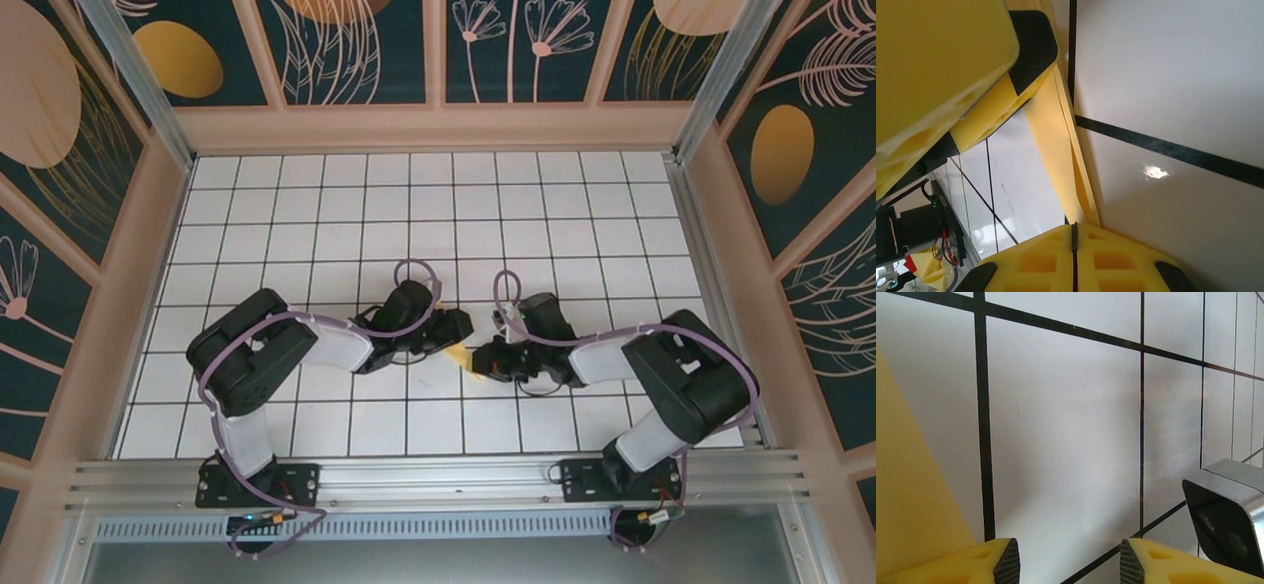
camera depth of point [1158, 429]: 0.186 m
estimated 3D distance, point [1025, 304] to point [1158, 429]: 0.113 m
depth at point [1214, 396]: 0.269 m
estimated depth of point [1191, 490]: 0.137 m
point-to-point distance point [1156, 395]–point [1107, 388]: 0.051 m
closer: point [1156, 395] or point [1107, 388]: point [1107, 388]
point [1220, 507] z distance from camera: 0.119 m
